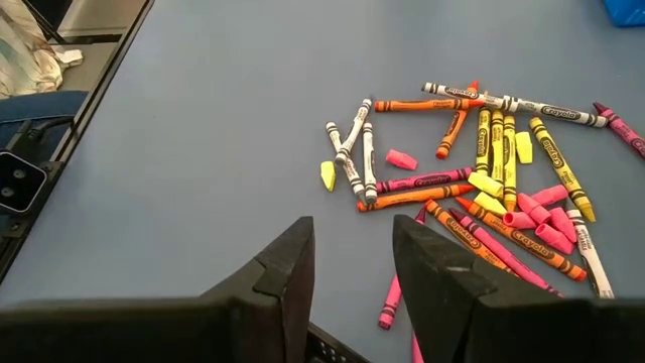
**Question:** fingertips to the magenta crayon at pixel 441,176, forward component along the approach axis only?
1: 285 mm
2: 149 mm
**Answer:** 2

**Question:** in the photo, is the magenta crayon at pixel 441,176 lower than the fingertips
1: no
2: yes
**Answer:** 1

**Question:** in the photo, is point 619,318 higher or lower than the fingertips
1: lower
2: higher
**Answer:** 1

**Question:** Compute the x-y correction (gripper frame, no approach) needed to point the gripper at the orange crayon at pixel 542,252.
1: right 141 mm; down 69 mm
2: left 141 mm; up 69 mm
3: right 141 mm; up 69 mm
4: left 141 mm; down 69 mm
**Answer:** 1

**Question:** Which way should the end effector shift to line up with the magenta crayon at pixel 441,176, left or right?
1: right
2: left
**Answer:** 1

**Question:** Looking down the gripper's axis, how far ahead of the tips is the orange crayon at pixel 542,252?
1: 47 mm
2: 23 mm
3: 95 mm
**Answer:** 3

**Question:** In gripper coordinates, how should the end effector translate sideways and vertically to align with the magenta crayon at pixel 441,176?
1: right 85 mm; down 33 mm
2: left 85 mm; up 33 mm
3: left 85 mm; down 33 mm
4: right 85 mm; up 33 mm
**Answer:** 1

